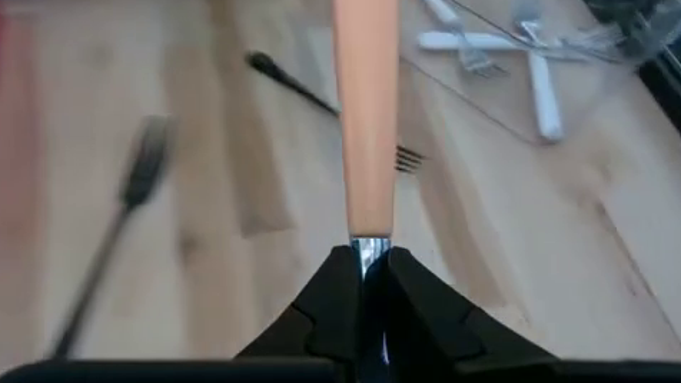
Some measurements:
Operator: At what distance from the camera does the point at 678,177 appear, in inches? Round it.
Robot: 14 inches
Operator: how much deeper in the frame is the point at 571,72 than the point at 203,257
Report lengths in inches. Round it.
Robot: 4 inches
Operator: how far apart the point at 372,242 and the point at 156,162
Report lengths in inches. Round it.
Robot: 11 inches
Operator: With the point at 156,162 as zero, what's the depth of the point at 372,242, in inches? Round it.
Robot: -9 inches
